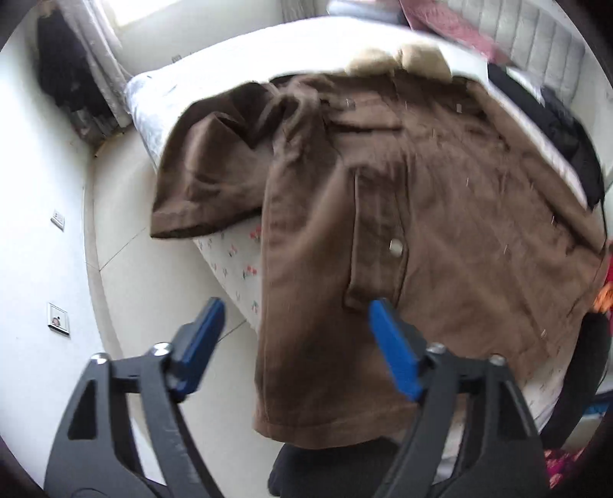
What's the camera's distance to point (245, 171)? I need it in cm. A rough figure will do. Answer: About 26 cm from the camera.
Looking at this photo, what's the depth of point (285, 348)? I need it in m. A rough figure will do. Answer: Maybe 0.15 m.
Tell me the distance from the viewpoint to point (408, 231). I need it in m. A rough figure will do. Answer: Around 0.22 m.
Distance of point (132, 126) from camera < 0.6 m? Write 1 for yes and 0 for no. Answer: 0
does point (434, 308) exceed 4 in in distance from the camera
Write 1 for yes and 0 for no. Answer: 1
